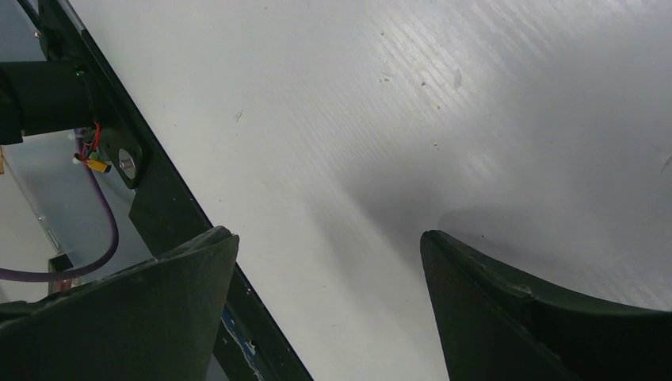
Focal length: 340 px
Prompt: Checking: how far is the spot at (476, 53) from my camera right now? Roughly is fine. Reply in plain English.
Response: The spot at (476, 53) sits 5 in from the camera.

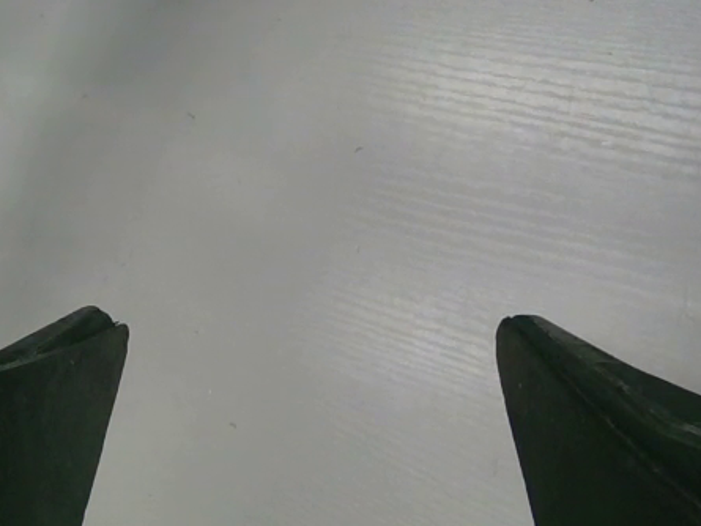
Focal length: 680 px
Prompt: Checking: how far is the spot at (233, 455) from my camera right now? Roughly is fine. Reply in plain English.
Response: The spot at (233, 455) sits 15 in from the camera.

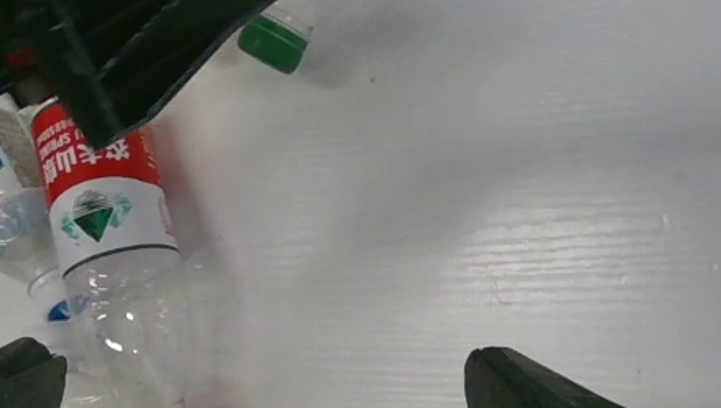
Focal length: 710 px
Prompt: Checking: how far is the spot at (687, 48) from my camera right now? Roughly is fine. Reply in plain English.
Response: The spot at (687, 48) sits 12 in from the camera.

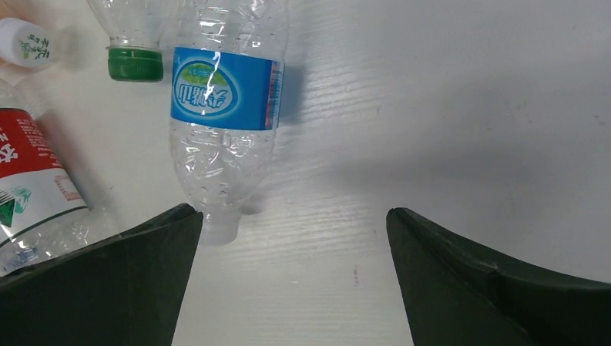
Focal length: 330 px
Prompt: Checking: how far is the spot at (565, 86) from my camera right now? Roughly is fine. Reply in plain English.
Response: The spot at (565, 86) sits 7 in from the camera.

